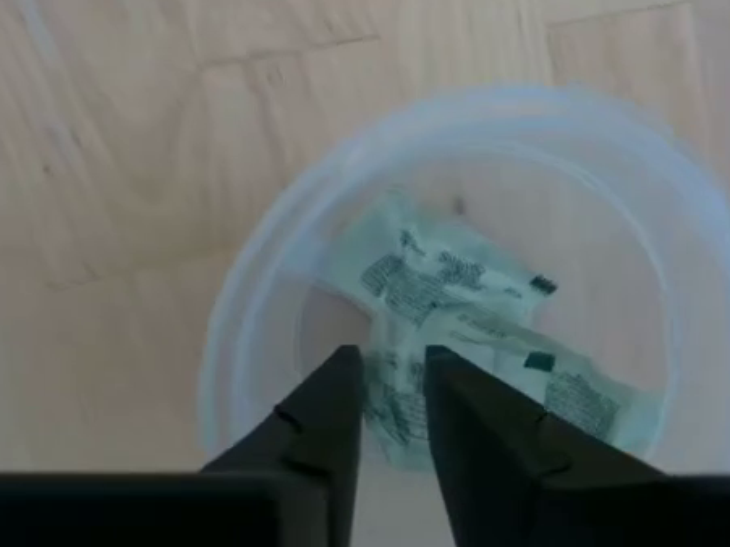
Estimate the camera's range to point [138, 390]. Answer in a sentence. I'd say 4.8 inches.
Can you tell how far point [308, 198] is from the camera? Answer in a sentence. It's 5.1 inches away.
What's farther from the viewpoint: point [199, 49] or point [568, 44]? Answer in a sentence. The farther one is point [568, 44].
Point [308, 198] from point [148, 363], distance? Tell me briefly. 2.2 inches
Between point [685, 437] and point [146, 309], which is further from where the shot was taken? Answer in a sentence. Point [685, 437] is further away.
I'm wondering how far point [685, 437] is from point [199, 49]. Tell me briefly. Roughly 6.9 inches.
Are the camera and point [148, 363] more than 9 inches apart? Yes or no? No
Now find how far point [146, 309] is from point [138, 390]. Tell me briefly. Straight line: 0.8 inches.
